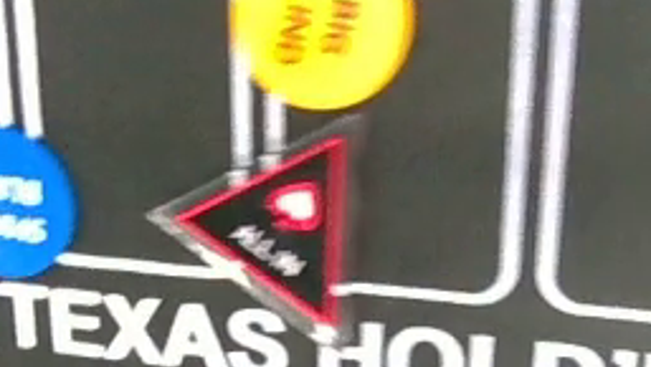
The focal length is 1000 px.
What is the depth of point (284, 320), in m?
0.303
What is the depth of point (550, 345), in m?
0.282
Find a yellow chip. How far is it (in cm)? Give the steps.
Pixel: (322, 16)
Edges: (234, 17), (411, 17)
Apparent size = 411 - 234 = 177 px
Actual size ≈ 5.0 cm
Distance from the camera = focal length * actual size / apparent size = 1000 * 5.0 / 177 = 28.2 cm
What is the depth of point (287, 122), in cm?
28.4
